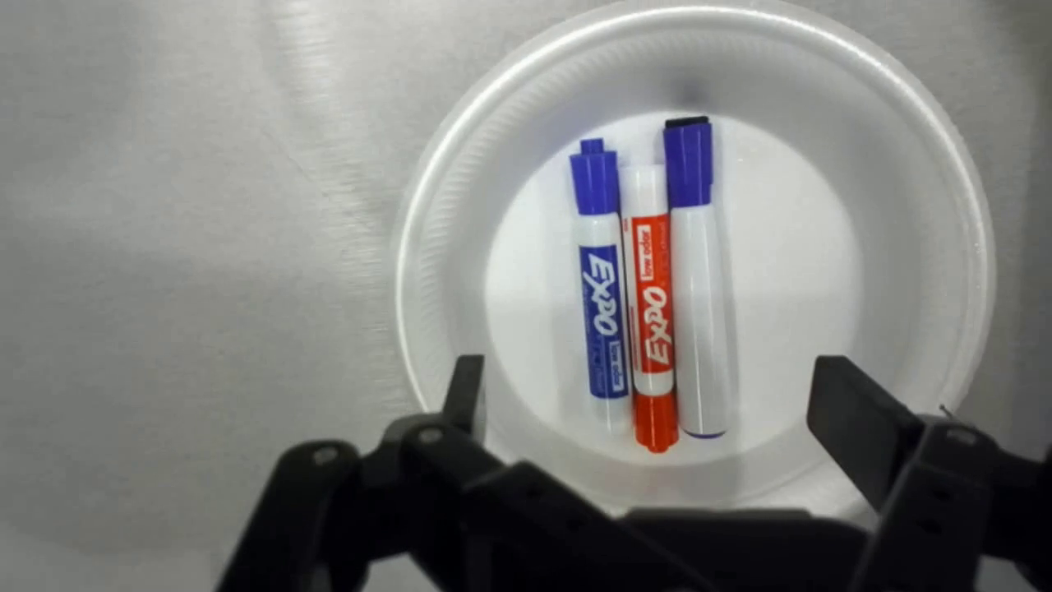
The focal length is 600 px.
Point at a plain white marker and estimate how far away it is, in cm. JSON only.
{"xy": [699, 312], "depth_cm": 24.2}
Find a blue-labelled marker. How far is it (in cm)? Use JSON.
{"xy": [605, 312], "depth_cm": 24.2}
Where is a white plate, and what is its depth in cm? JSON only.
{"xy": [789, 287], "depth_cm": 24.8}
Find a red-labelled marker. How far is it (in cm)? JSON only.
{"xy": [652, 287], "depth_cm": 23.7}
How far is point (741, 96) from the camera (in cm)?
22.2
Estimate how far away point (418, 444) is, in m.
0.113
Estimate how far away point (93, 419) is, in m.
0.299
